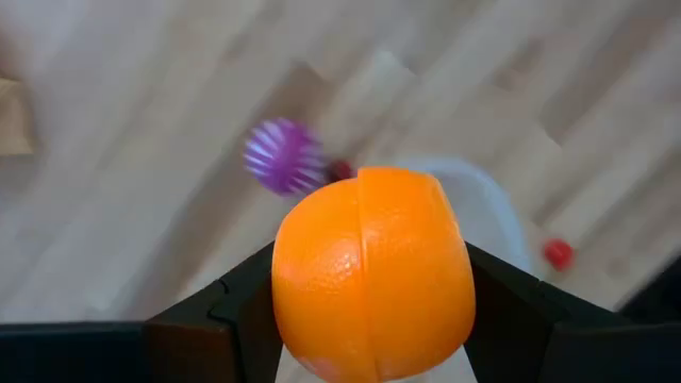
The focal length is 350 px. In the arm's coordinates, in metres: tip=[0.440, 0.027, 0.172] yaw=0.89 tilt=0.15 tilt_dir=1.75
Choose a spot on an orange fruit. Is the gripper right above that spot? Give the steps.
Orange fruit: at (375, 293)
Going straight down, the gripper lands at: (375, 254)
Error right in the picture ≈ -0.008 m
Error up in the picture ≈ 0.009 m (measured in the arm's xy plane; from this camera angle, the point appears below the landing spot)
Picture right, in the arm's axes = (cos(yaw), sin(yaw)) = (cos(0.89), sin(0.89)) = (0.629, 0.777)
Picture up, in the arm's axes = (-sin(yaw), cos(yaw)) = (-0.777, 0.629)
Move = error right × picture right + error up × picture up = -0.008 × (0.629, 0.777) + 0.009 × (-0.777, 0.629) = (-0.012, -0.001) m
Goal = tip + move = (0.440, 0.027) + (-0.012, -0.001) = (0.428, 0.026) m
Distance to move = √((-0.012)² + (-0.001)²) = 0.012 m
Lined up (within 0.02 m)? 0.012 < 0.02, so yes
